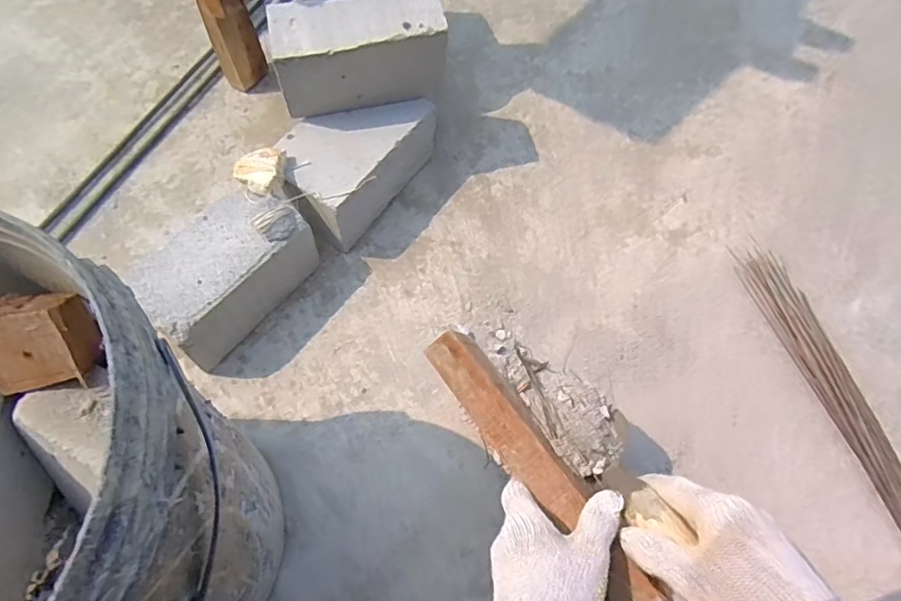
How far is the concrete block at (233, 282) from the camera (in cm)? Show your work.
Edge pixels: (168, 340), (298, 214)
Real size ≈ 21.4 cm
Size in pixels = √((298 − 168)² + (340 − 214)²) = 181 px
Focal length ≈ 550 px
Distance from the camera = focal length × real size / size in pixels = 550 × 21.4 / 181 = 65.0 cm
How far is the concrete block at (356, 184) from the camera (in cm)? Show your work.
Edge pixels: (311, 213), (425, 99)
Real size ≈ 21.4 cm
Size in pixels = √((425 − 311)² + (213 − 99)²) = 161 px
Distance from the camera = focal length × real size / size in pixels = 550 × 21.4 / 161 = 73.1 cm
